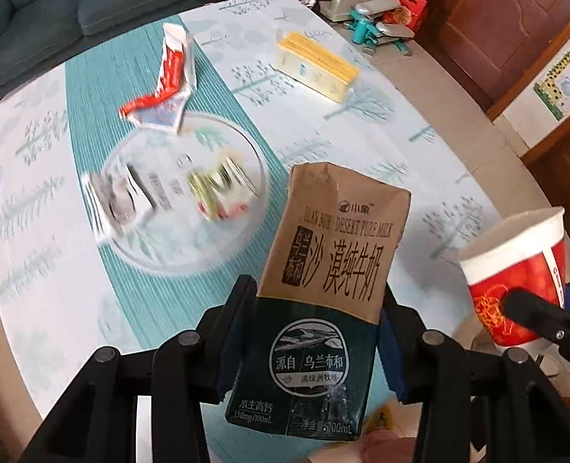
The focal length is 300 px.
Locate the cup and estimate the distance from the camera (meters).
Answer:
[518,275], 0.122 meters

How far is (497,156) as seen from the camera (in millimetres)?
1321

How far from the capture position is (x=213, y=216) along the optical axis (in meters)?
0.298

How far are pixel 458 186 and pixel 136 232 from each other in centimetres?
40.4

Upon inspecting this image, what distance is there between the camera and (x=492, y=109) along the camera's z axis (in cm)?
139.2

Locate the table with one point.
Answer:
[417,150]

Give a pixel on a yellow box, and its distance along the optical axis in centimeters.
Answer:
(316, 66), 33.5 centimeters

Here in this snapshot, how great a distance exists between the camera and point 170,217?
0.291 metres

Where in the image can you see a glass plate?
[216, 238]

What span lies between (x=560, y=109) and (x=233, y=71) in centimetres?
171.7

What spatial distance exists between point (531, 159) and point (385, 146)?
167.7 centimetres

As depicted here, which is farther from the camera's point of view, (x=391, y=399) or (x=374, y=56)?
(x=374, y=56)

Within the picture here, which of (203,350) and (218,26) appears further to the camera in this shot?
(218,26)

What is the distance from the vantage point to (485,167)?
4.164 ft

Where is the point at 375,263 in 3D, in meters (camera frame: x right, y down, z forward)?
(0.032, 0.012, 0.103)

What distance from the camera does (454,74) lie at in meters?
1.526

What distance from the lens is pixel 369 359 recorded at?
0.302 feet

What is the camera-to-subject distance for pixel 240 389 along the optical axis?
0.088m

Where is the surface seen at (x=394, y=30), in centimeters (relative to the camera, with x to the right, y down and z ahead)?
(62.6, -119.2, 137.4)
